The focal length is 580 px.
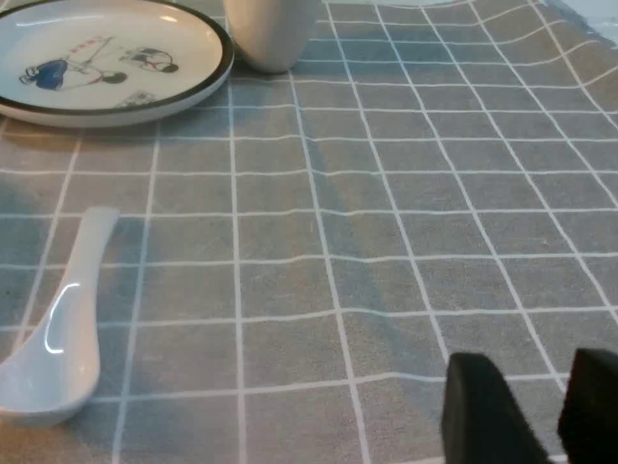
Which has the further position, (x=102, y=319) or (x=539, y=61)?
(x=539, y=61)

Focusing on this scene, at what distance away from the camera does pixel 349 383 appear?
0.255m

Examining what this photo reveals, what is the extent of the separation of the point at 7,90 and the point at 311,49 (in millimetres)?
238

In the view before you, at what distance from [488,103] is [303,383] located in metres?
0.301

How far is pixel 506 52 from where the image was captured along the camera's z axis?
52.8 cm

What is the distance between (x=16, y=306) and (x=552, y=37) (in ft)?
1.615

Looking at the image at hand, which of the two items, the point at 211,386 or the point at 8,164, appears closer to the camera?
the point at 211,386

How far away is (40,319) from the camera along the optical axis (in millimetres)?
271

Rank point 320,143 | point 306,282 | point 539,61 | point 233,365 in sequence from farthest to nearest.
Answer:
point 539,61
point 320,143
point 306,282
point 233,365

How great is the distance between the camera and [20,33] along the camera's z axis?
1.478 ft

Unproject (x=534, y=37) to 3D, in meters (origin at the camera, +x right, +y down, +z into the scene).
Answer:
(0.209, -0.180, 0.544)

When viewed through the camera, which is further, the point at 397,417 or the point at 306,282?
the point at 306,282

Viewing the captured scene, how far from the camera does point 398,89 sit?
0.465 metres

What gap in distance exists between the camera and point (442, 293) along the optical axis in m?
0.302

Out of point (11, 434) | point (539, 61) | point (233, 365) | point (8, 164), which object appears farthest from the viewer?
point (539, 61)

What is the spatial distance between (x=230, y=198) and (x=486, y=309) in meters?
0.158

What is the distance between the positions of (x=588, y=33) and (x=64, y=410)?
20.66 inches

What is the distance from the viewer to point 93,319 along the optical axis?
0.857ft

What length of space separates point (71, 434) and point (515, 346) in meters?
0.200

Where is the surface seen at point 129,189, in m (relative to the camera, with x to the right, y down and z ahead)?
(-0.106, -0.025, 0.346)

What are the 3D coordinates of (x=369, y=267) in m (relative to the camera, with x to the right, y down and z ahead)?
(0.033, 0.019, 0.312)

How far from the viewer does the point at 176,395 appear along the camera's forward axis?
9.67 inches

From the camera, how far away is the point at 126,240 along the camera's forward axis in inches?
12.33
